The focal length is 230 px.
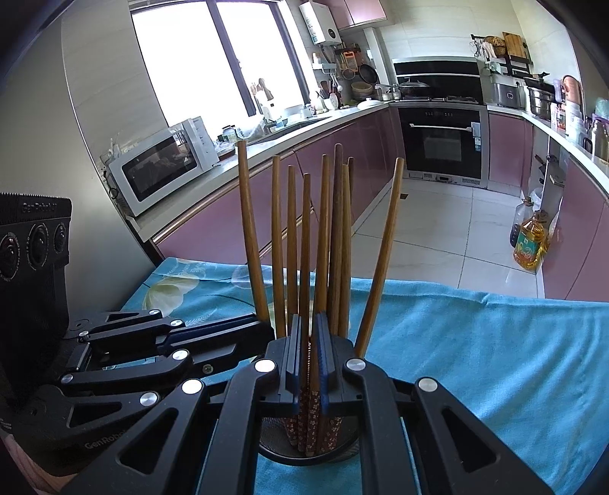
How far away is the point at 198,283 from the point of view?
41.3cm

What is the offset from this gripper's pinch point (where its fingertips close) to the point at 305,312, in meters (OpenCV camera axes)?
(-0.001, -0.009, 0.003)

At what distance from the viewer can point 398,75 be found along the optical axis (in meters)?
1.689

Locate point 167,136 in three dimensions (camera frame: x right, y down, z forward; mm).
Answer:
(-529, -487, 681)

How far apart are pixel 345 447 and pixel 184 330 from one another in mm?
106

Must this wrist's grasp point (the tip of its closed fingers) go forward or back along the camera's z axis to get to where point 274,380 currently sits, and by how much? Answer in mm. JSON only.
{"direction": "back", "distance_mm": 53}

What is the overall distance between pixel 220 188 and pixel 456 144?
1964mm

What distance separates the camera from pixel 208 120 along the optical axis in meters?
1.254

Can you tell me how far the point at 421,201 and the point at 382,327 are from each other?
6.017ft

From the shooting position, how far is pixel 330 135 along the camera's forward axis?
117.5 cm

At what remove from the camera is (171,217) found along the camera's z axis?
65.8 centimetres

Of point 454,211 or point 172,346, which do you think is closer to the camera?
point 172,346

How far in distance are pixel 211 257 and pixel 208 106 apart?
1.160 m

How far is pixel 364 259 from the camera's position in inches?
55.85

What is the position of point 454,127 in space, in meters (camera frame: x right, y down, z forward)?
(1.267, -1.157, 1.441)

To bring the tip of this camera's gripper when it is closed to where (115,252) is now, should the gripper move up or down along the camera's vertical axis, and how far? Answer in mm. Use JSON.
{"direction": "up", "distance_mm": 65}

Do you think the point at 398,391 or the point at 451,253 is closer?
the point at 398,391

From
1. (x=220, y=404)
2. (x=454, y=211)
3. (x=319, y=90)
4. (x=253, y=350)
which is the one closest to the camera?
(x=220, y=404)

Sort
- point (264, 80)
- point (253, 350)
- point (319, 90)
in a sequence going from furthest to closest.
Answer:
1. point (319, 90)
2. point (264, 80)
3. point (253, 350)

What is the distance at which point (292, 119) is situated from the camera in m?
1.600

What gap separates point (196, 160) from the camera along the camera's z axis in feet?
2.616

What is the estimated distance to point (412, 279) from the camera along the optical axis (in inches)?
47.49

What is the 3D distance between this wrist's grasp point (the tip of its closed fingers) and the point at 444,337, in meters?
0.173

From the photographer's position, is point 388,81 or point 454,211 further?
point 388,81

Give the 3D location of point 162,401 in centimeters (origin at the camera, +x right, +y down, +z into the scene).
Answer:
(-4.6, 4.5, 5.6)

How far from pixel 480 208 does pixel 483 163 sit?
0.473m

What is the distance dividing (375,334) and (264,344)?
166mm
